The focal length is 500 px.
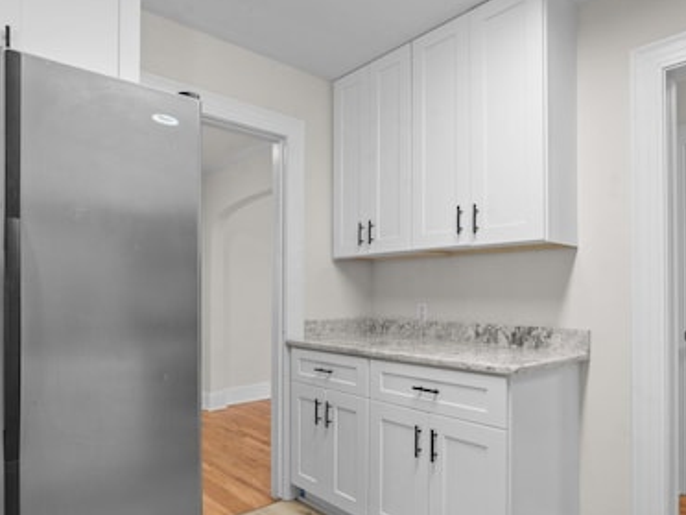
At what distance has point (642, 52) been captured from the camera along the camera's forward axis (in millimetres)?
2123

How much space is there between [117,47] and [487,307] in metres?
2.10

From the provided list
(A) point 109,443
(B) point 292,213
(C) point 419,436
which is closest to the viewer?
(A) point 109,443

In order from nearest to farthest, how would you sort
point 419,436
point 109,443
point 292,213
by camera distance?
point 109,443
point 419,436
point 292,213

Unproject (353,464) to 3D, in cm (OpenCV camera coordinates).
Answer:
(5, 102, 236)

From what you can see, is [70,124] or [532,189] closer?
[70,124]

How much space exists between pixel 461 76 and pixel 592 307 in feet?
4.12

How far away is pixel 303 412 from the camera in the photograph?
272 cm

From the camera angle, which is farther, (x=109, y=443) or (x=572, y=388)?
(x=572, y=388)

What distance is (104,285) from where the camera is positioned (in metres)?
1.45

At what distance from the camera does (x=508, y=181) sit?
223cm

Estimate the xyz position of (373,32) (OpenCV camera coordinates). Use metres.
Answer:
(0.16, -1.16, 2.68)

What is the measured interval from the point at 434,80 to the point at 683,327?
82.3 inches

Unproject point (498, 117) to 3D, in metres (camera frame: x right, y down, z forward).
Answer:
(0.71, -0.63, 2.29)

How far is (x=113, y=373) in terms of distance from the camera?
4.72 ft

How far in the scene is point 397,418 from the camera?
2157 mm

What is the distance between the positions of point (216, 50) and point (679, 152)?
2785 millimetres

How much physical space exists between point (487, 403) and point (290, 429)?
139 centimetres

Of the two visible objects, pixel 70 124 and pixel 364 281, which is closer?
pixel 70 124

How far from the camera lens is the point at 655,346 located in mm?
1978

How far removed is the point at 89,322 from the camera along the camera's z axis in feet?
4.64

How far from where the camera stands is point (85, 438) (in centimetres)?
138

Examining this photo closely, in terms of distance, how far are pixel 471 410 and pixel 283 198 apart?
5.55 feet
